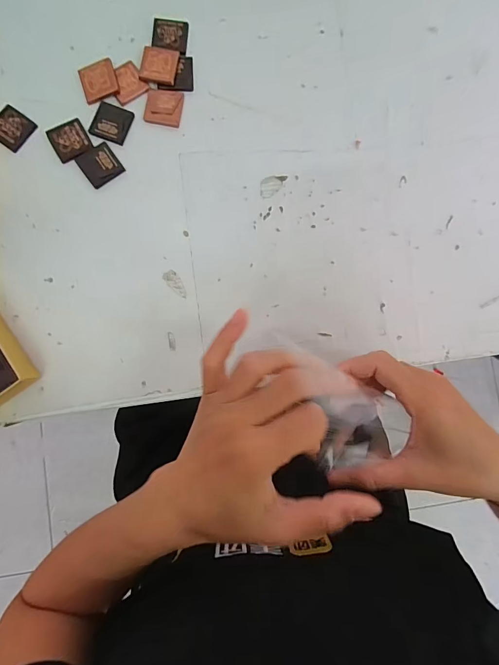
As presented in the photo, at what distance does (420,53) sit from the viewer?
1.206 feet

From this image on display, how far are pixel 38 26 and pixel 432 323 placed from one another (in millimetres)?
483

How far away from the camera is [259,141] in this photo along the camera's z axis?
1.146ft

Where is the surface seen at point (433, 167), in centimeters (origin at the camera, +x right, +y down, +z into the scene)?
(18.6, -16.6, 35.6)

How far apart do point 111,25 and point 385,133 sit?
29.4 centimetres

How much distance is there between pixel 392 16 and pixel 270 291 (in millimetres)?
320

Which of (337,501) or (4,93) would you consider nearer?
(337,501)

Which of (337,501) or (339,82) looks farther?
(339,82)

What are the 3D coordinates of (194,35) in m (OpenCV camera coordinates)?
(-0.055, -0.297, 0.353)

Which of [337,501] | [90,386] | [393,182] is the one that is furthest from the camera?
[393,182]

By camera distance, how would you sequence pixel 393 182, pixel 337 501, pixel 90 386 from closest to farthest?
pixel 337 501
pixel 90 386
pixel 393 182

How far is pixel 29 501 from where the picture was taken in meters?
1.049

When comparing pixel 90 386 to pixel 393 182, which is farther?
pixel 393 182

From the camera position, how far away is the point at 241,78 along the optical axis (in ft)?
1.165

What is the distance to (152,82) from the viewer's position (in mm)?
342

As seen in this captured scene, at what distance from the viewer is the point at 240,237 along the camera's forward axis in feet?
1.107

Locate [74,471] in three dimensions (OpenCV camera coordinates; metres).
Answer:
(-0.518, 0.411, 1.041)

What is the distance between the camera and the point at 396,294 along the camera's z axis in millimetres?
341

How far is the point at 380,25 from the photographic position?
1.206 feet

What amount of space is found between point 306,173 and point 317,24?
6.37 inches

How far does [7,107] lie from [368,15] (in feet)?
1.221

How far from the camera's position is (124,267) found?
1.084 feet

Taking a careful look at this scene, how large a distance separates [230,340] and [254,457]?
69mm
